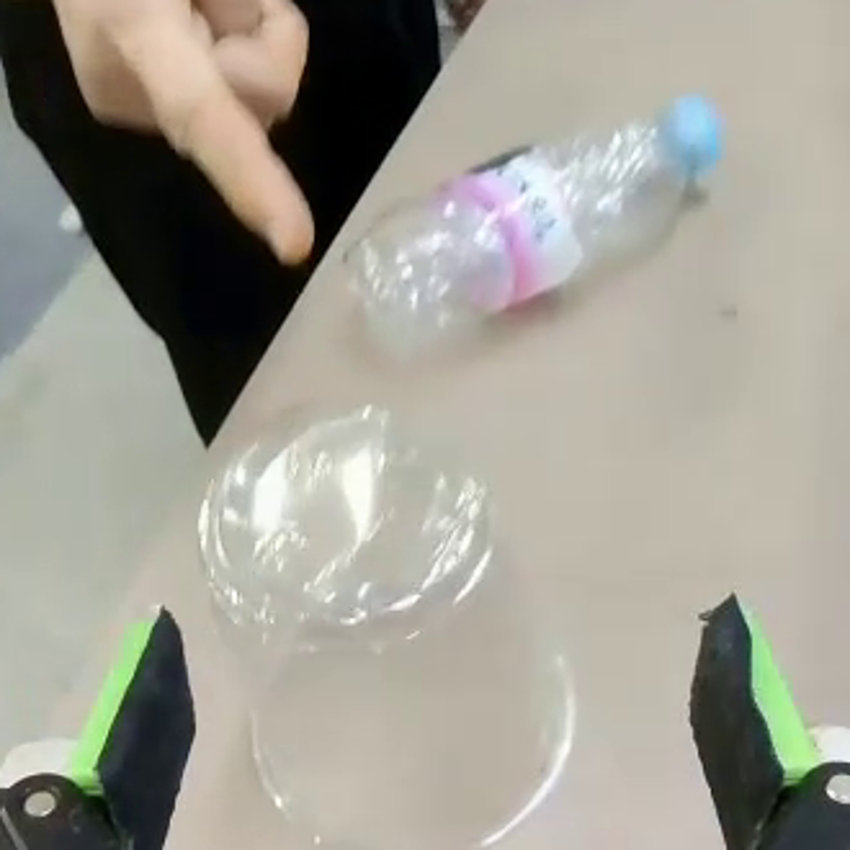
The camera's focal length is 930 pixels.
The wider of the blue cap seen at (694, 132) and the bottle seen at (549, 209) in real life is the bottle.
The move from the blue cap seen at (694, 132) to the bottle seen at (549, 209) in camera left/right, up/down and forward/back is 6.9 centimeters to the left, 4.3 centimeters down and 3.6 centimeters back.
